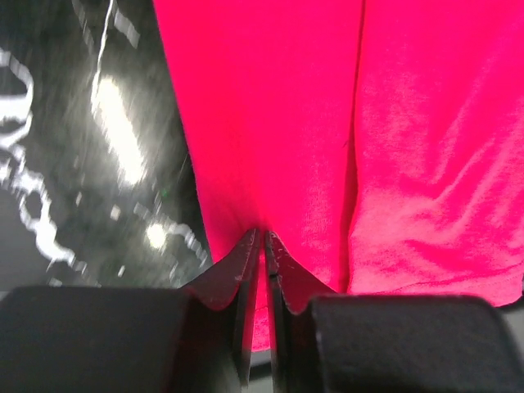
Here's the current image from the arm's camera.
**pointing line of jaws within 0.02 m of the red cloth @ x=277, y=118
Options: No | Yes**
No

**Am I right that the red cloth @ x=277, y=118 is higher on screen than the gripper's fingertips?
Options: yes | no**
yes

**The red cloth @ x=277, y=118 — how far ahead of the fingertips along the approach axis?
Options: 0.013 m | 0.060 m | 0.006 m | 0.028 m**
0.028 m

